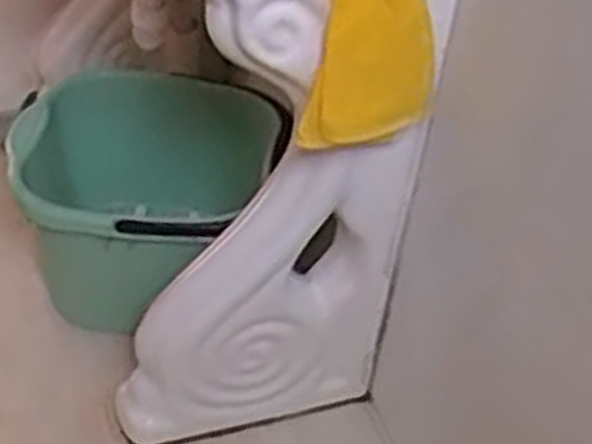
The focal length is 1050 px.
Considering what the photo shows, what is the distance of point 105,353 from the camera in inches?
56.05

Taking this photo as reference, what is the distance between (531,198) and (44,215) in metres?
0.590

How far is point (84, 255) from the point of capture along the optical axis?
4.289ft

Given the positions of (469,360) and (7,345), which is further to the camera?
(7,345)

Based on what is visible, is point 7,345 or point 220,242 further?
point 7,345

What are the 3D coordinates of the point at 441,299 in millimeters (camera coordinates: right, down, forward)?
(160, 86, 1184)

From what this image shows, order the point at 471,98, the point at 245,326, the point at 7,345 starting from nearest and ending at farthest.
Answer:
the point at 471,98
the point at 245,326
the point at 7,345

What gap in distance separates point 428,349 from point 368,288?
0.098 m

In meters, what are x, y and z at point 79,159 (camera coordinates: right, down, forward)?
(-0.332, -0.096, 1.600)

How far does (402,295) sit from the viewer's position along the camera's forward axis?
1.238 meters

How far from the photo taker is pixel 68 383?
135.7 centimetres

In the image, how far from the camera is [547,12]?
0.980m

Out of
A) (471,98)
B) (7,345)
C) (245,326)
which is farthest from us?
(7,345)

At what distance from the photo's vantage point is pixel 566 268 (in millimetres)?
1013

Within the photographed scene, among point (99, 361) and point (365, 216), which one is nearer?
point (365, 216)

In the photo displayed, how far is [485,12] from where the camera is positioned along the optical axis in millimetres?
1050

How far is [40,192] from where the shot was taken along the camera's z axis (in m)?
1.309

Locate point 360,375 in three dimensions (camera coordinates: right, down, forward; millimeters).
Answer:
(81, 192, 1324)

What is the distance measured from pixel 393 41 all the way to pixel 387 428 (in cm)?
53.4

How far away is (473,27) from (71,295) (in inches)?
24.75

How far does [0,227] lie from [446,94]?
27.18 inches

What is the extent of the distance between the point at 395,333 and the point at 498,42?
379mm

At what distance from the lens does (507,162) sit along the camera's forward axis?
3.488ft
